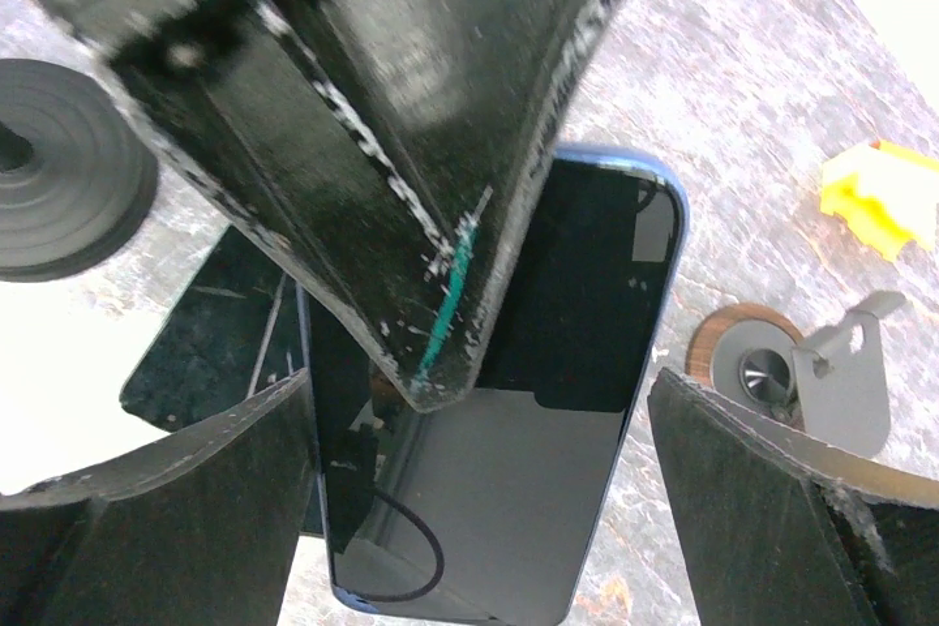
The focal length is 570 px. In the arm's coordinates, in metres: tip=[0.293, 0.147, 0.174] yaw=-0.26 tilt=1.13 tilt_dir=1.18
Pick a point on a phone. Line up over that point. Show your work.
Phone: at (462, 488)
Where the gripper would land: (486, 378)
Error right in the picture ≈ -0.007 m
Error up in the picture ≈ -0.028 m
Picture right, in the arm's axes = (cos(yaw), sin(yaw)) = (cos(-0.26), sin(-0.26)) = (0.966, -0.257)
Picture up, in the arm's axes = (-sin(yaw), cos(yaw)) = (0.257, 0.966)
Move = error right * picture right + error up * picture up = -0.007 * (0.966, -0.257) + (-0.028) * (0.257, 0.966) = (-0.014, -0.025) m
Goal = tip + move = (0.293, 0.147) + (-0.014, -0.025) = (0.279, 0.122) m
Length of the move = sqrt((-0.014)^2 + (-0.025)^2) = 0.029 m
Already lined up (within 0.02 m)? 0.029 >= 0.02, so no
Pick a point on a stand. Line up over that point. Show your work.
Stand: at (47, 162)
Where the gripper would land: (486, 378)
Error right in the picture ≈ -0.182 m
Error up in the picture ≈ 0.117 m
Picture right, in the arm's axes = (cos(yaw), sin(yaw)) = (cos(-0.26), sin(-0.26)) = (0.966, -0.257)
Picture up, in the arm's axes = (-sin(yaw), cos(yaw)) = (0.257, 0.966)
Move = error right * picture right + error up * picture up = -0.182 * (0.966, -0.257) + 0.117 * (0.257, 0.966) = (-0.146, 0.160) m
Goal = tip + move = (0.293, 0.147) + (-0.146, 0.160) = (0.147, 0.307) m
Length of the move = sqrt((-0.146)^2 + 0.160^2) = 0.217 m
Already lined up (within 0.02 m)? 0.217 >= 0.02, so no
